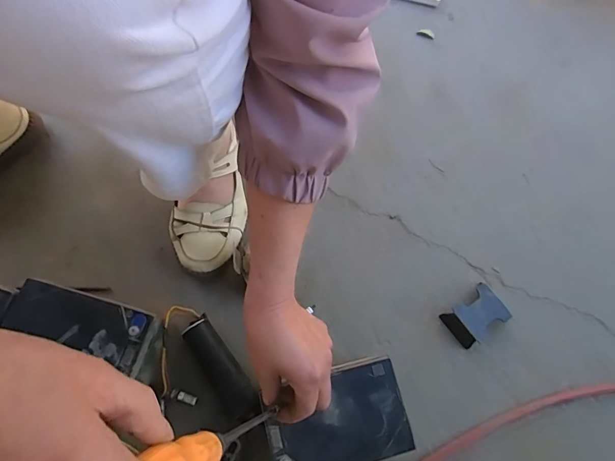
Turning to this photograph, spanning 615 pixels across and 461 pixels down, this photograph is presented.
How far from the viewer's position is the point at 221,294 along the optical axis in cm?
53.4

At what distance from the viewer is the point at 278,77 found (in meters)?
0.290

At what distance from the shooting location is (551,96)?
2.223 ft

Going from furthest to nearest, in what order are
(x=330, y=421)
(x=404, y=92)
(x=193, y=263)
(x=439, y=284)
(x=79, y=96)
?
(x=404, y=92) → (x=439, y=284) → (x=193, y=263) → (x=330, y=421) → (x=79, y=96)

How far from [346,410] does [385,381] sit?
51 mm

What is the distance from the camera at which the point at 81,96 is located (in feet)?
0.487

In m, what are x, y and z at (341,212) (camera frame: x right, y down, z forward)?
(0.052, -0.026, 0.594)

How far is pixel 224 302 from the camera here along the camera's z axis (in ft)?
1.740

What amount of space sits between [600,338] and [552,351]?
7.7 centimetres

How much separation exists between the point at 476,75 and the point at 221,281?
22.33 inches

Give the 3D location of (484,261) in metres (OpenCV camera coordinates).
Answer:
(0.263, 0.046, 0.585)

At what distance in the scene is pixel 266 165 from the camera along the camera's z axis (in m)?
0.322

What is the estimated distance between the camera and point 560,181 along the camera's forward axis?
2.090 feet

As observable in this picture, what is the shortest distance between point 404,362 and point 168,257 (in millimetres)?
354

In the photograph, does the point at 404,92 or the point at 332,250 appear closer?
the point at 332,250

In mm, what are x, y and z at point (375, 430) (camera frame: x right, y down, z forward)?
(70, 208, 408)

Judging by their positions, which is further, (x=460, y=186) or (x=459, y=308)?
(x=460, y=186)

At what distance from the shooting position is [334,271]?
569mm

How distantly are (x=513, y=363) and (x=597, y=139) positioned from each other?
0.408 meters

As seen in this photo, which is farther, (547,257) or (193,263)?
(547,257)

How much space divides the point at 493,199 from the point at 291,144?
1.470ft

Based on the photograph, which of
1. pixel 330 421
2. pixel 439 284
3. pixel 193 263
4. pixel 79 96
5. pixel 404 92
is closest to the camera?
pixel 79 96

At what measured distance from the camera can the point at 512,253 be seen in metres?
0.595
